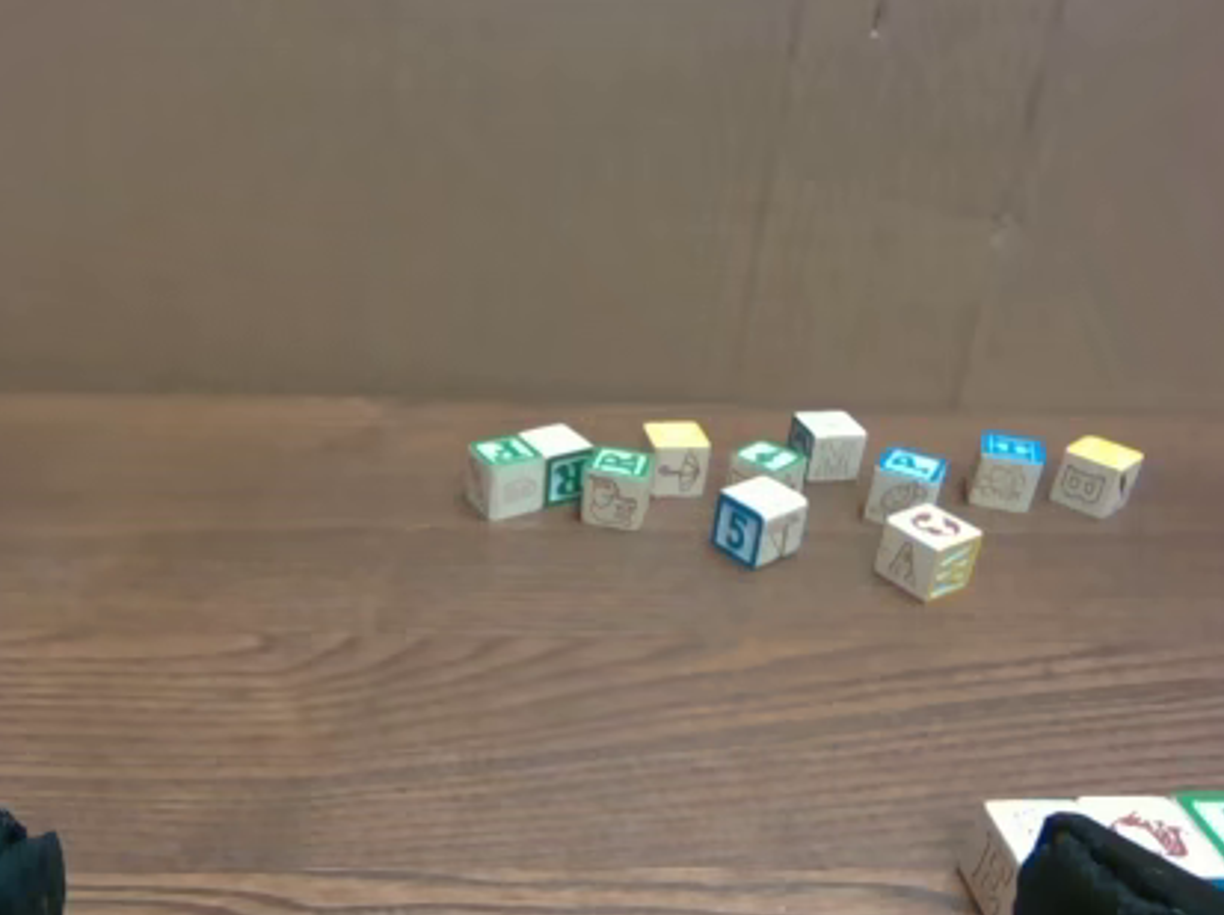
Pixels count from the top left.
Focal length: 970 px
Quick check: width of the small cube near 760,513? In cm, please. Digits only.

4.4

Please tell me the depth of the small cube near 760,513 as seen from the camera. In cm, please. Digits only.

44.6

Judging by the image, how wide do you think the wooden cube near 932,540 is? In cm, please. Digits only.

4.2

